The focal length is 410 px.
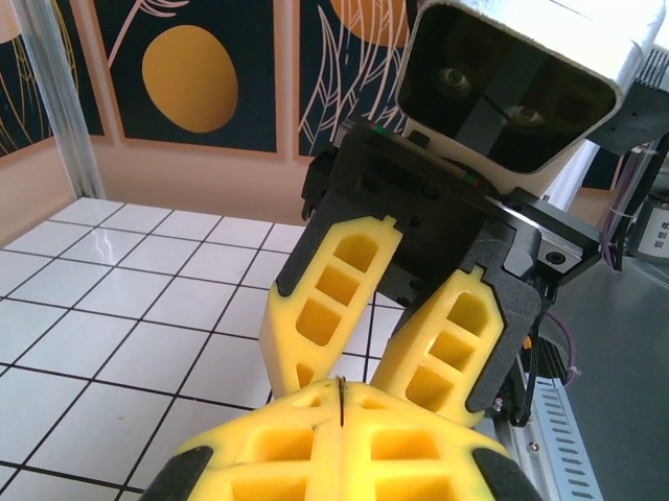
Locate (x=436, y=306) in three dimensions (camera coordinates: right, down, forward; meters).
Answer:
(0.030, 0.015, 0.118)

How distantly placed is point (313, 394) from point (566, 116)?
0.082 metres

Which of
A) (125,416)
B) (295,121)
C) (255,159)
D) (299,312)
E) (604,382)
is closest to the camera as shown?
(299,312)

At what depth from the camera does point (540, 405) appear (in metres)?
0.461

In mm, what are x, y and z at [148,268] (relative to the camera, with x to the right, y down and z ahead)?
(-282, 25, 634)

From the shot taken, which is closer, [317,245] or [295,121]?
[317,245]

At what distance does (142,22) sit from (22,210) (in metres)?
0.396

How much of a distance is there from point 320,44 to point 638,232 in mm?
623

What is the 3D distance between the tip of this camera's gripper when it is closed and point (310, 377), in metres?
0.019

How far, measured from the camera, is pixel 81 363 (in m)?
0.476

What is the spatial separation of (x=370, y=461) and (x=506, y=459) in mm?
21

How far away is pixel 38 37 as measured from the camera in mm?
703

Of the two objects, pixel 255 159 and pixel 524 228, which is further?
pixel 255 159

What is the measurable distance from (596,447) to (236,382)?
387 mm

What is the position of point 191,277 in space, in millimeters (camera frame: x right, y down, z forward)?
(-212, 37, 622)

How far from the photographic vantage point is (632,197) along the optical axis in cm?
67.5

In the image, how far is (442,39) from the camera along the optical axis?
8.8 cm

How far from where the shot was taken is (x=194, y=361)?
488mm

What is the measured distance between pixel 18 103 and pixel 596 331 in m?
0.987

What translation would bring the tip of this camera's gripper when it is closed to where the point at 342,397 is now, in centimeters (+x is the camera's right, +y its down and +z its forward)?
(0.1, -0.6, -1.2)

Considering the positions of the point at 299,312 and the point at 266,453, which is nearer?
the point at 266,453

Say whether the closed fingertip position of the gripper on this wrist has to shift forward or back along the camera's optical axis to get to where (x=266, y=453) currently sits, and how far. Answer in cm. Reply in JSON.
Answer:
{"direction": "back", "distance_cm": 2.0}

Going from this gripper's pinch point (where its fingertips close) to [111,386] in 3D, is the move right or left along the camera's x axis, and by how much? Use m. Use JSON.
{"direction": "left", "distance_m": 0.245}

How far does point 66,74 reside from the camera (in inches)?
29.40

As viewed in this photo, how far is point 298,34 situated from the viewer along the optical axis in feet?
2.170

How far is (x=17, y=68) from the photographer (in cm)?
69.3

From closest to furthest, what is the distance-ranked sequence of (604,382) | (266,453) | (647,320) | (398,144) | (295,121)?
(266,453) < (398,144) < (604,382) < (647,320) < (295,121)
